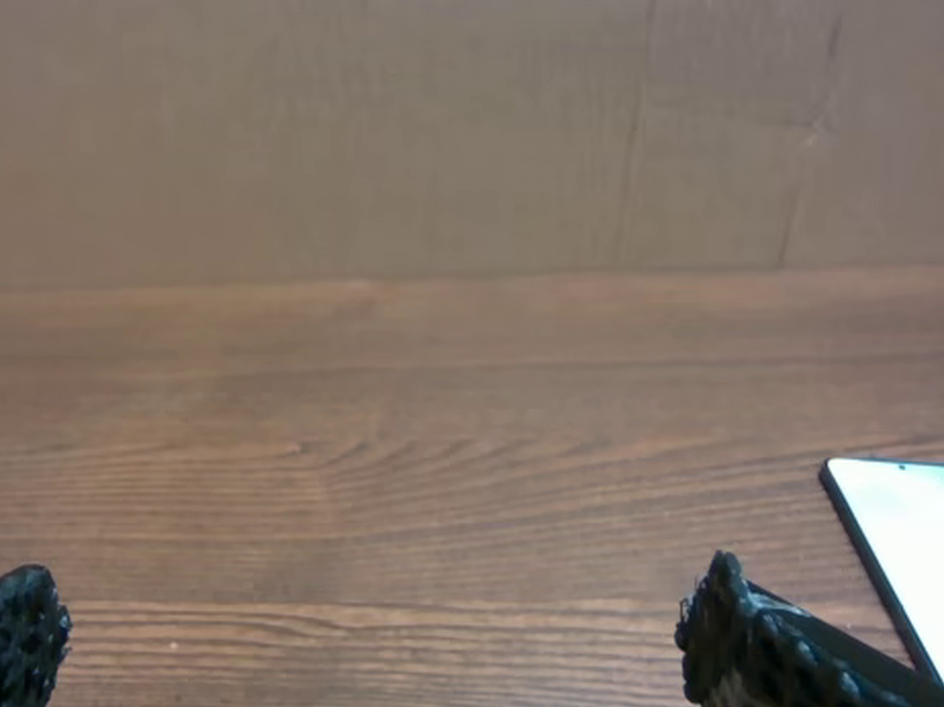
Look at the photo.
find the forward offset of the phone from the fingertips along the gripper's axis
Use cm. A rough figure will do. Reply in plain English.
17 cm or so.

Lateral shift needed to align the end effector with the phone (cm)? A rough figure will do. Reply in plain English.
26 cm to the right, roughly.

